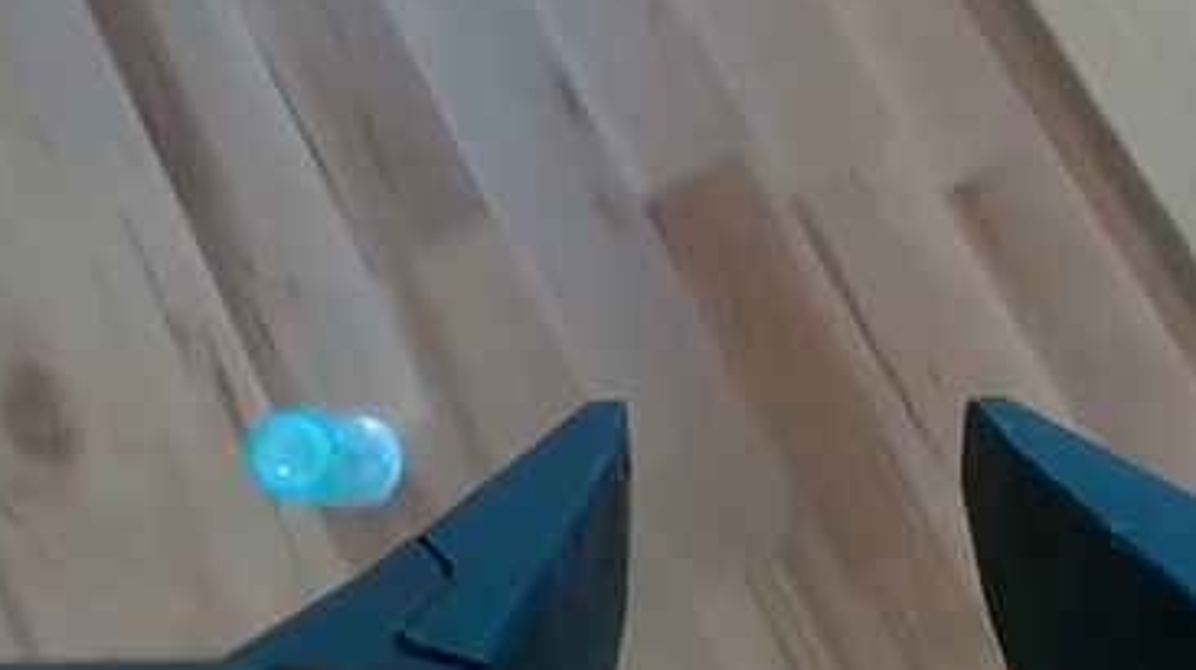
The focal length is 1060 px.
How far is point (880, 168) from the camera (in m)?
0.36
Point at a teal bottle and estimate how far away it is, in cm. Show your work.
Position in the image: (328, 459)
Opposite edges: (325, 410), (325, 504)
Apparent size = 504 - 410 = 94 px
True size ≈ 2.6 cm
Depth = focal length * true size / apparent size = 1060 * 2.6 / 94 = 29.3 cm
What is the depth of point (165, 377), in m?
0.33
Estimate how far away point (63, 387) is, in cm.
33.0
